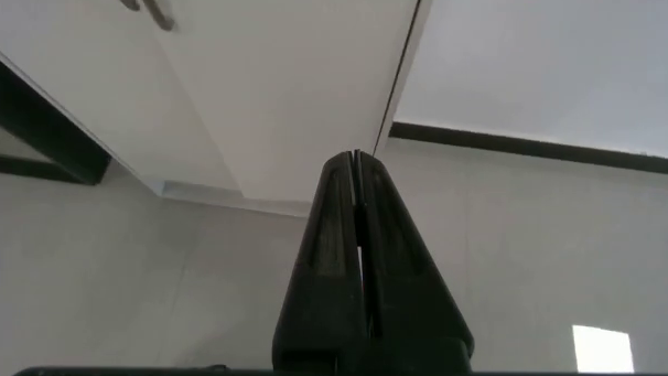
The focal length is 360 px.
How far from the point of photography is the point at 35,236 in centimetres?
100.4

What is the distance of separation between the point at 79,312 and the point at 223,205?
1.495ft

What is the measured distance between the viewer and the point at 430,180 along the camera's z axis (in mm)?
1083

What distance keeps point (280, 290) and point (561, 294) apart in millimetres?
759

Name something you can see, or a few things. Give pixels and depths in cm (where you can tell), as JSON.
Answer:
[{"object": "white cabinet", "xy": [286, 85]}, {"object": "wall", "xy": [550, 52]}, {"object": "black strip", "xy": [528, 146]}, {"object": "handles", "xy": [153, 4]}, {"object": "floor", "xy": [528, 274], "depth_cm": 100.0}]

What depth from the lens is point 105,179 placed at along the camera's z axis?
1060mm

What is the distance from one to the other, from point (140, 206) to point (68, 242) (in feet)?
0.698

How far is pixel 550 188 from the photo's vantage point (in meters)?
1.074

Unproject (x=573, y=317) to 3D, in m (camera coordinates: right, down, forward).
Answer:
(0.637, 0.343, 0.965)

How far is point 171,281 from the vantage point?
0.966 metres

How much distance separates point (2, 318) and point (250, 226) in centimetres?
67.6

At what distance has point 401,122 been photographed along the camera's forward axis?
3.791 feet

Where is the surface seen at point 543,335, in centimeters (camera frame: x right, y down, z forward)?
(54.9, 38.7, 95.1)

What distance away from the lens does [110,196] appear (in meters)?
1.043

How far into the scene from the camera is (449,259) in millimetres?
1010
